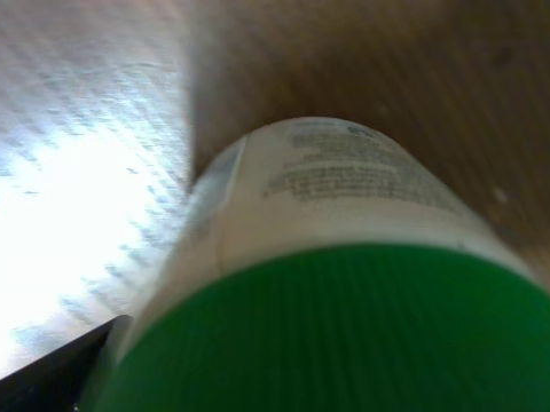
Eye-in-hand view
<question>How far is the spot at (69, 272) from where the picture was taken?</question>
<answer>111 mm, roughly.</answer>
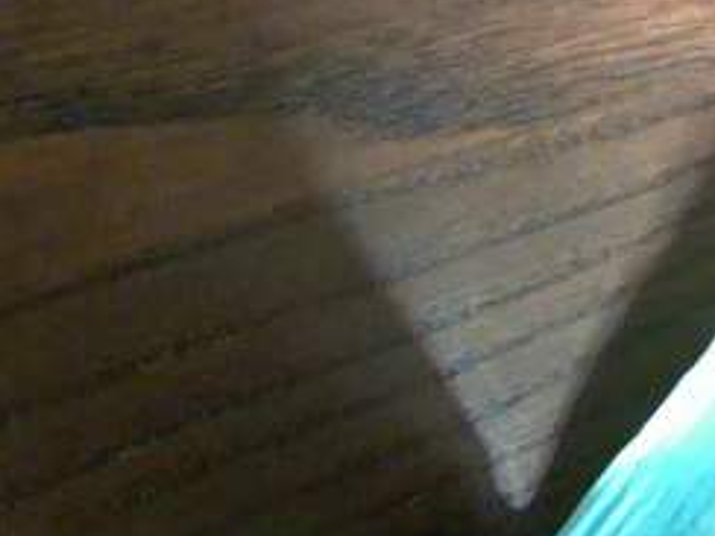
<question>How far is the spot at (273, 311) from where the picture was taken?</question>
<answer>88 mm, roughly.</answer>
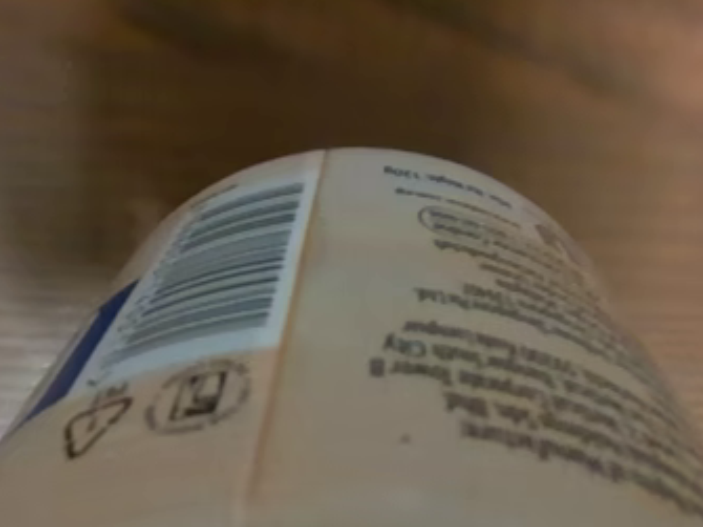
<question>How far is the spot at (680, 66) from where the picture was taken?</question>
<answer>152 mm, roughly.</answer>
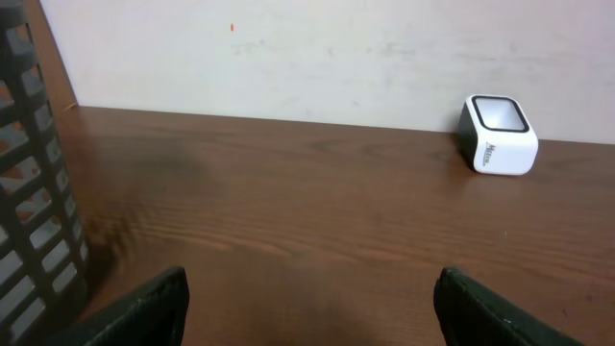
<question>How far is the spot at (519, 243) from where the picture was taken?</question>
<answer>352 mm, roughly.</answer>
